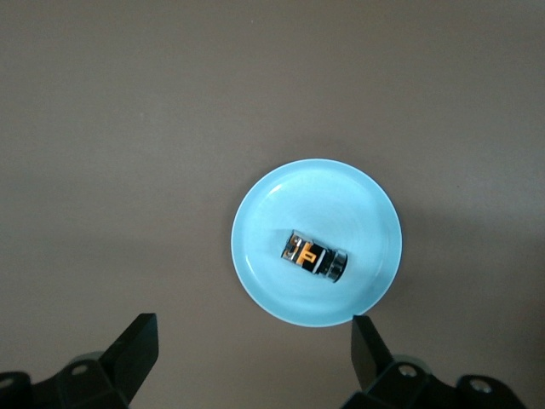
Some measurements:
In the left-right direction, how far is the blue plate at (324, 199) from the fingers?
A. 6.6 centimetres right
B. 6.6 centimetres left
A.
tcp to the blue plate at (324, 199) along the approach axis, how far
A. 11.1 centimetres
B. 5.8 centimetres
C. 21.2 centimetres
C.
